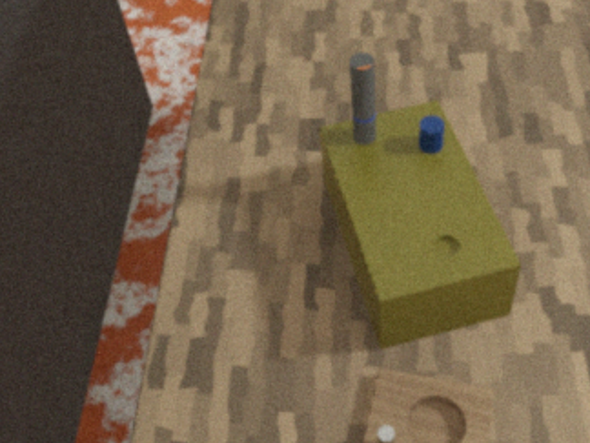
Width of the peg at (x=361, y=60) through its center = 1.4 centimetres
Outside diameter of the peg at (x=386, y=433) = 0.8 centimetres
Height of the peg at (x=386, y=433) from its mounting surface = 1.7 centimetres
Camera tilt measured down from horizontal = 53 degrees
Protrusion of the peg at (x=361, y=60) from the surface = 6.2 centimetres
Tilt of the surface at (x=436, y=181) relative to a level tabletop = 0 degrees
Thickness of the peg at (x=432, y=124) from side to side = 1.5 centimetres
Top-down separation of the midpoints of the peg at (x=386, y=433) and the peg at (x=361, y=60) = 17.5 centimetres
